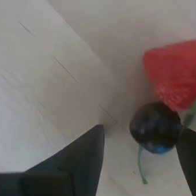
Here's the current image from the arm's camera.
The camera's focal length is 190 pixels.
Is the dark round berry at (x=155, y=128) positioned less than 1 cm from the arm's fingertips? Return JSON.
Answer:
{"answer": false}
